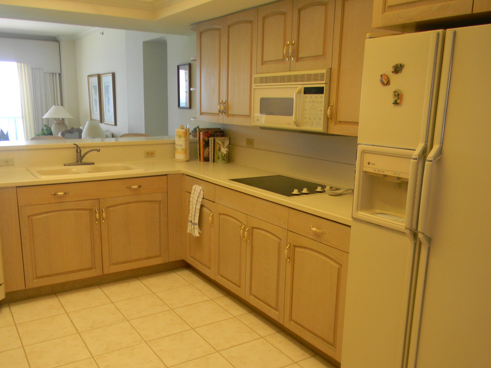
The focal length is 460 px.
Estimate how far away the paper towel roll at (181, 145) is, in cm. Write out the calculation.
Edges: (182, 125), (181, 161)
Physical size ≈ 34.7 cm
Apparent size = √((182 − 181)² + (161 − 125)²) = 36 px
Depth = focal length × physical size / apparent size = 460 × 34.7 / 36 = 443.4 cm
